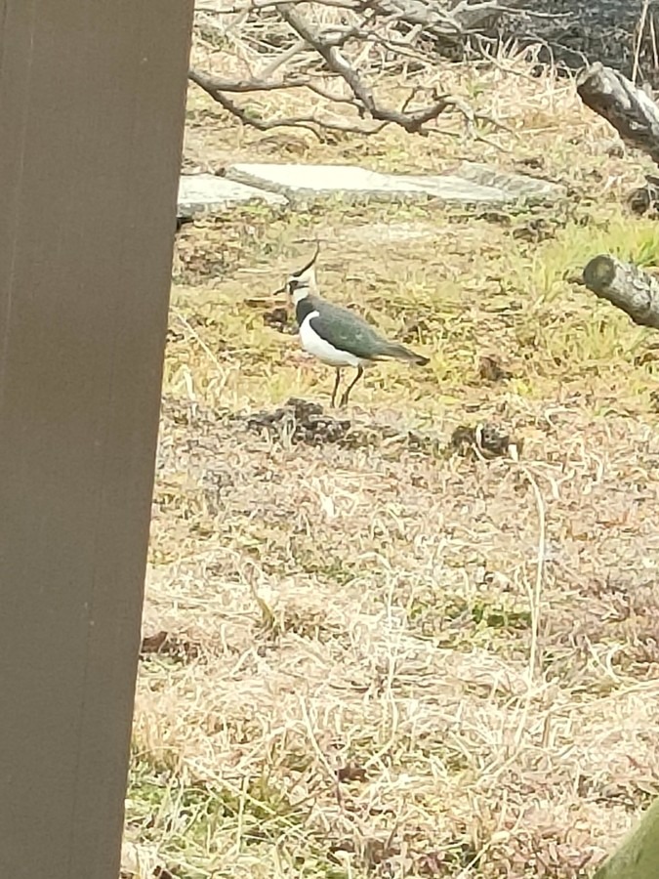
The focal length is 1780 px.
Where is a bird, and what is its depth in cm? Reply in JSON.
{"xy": [339, 332], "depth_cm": 335.8}
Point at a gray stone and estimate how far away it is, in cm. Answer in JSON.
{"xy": [361, 186], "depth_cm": 339.3}
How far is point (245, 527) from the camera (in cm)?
336.8
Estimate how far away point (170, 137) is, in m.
2.612
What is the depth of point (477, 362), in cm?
344.6
